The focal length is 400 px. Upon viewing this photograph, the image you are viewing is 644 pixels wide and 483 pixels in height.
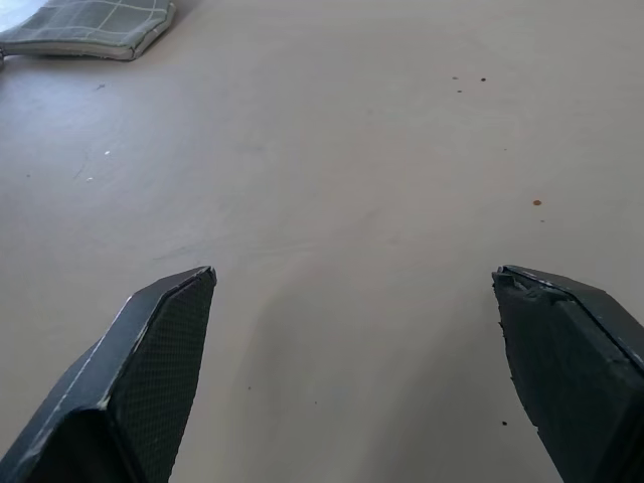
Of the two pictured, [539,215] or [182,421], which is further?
[539,215]

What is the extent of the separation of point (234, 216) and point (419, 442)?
10.9 cm

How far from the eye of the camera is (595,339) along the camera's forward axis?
6.3cm

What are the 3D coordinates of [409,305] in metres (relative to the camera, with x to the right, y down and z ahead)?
(0.028, 0.019, 0.121)

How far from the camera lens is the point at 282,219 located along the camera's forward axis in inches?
6.25

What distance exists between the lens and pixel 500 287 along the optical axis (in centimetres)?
9.3

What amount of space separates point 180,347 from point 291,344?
2.04 inches

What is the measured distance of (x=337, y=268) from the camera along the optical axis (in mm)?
138

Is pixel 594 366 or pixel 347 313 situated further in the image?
pixel 347 313

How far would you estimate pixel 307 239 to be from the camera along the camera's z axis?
0.149m

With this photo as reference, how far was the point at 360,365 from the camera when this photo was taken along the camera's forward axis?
11.4cm

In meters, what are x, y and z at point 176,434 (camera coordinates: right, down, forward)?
(-0.026, 0.036, 0.073)

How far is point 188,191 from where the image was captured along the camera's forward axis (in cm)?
18.4

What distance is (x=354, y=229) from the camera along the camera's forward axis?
5.80 inches

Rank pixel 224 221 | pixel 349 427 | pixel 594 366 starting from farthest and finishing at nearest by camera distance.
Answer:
pixel 224 221 > pixel 349 427 > pixel 594 366

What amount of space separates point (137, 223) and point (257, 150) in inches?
2.55

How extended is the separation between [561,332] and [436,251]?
0.063 meters

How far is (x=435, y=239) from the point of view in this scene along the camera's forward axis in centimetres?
13.6

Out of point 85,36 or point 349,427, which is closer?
point 349,427

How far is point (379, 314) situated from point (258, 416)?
4.6 cm

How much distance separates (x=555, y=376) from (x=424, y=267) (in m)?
0.060

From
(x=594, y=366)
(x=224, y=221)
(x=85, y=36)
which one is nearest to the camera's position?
(x=594, y=366)

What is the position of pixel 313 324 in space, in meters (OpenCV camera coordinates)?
(-0.001, 0.026, 0.127)
